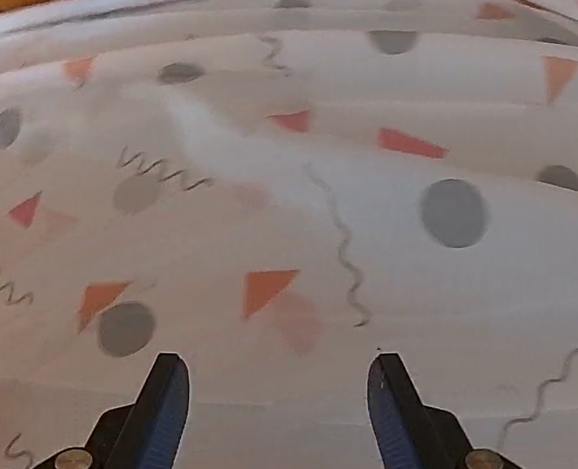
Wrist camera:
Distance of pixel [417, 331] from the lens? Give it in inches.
around 8.2in
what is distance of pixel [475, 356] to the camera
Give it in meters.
around 0.198m
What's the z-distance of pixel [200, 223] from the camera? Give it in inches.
around 10.2in
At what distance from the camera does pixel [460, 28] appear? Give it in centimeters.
around 32.1cm
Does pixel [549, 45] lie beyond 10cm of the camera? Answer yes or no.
yes
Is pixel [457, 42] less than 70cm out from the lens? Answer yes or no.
yes
